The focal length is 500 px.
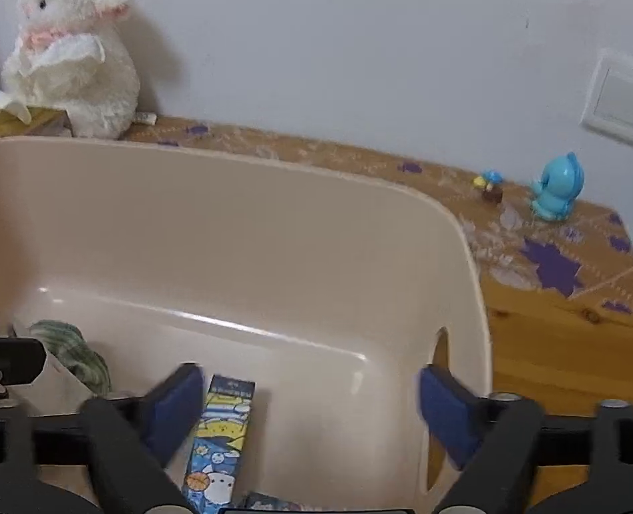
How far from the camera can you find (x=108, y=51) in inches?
18.71

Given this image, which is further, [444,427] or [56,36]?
[56,36]

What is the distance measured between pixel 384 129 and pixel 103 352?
388 millimetres

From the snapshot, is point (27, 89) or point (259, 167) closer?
point (259, 167)

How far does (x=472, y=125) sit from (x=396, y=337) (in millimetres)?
329

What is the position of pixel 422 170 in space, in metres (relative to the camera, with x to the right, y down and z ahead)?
(0.115, -0.095, 0.532)

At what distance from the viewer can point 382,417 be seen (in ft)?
0.883

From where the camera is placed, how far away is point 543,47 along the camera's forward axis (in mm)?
449

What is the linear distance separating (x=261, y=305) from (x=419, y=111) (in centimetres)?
32.4

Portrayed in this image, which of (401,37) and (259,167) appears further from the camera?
(401,37)

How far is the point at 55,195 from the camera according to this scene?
0.287 m

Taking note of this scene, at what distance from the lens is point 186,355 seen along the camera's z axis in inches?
11.66

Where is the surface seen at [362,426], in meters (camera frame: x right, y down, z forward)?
(0.026, 0.095, 0.268)

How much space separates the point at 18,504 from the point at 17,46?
568mm

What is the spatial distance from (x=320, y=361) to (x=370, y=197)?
0.108 m

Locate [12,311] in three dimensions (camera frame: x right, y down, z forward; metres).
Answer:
(-0.216, 0.039, 0.306)

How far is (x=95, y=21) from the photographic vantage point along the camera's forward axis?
44.9 cm

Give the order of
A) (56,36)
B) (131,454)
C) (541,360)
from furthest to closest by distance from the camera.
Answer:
(56,36) > (541,360) > (131,454)

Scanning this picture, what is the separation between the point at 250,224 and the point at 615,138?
44.2cm

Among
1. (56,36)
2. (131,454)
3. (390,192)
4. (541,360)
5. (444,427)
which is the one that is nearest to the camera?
(131,454)

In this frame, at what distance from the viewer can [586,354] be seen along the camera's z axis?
0.332 m

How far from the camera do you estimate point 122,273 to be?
316mm

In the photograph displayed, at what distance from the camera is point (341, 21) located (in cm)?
48.6
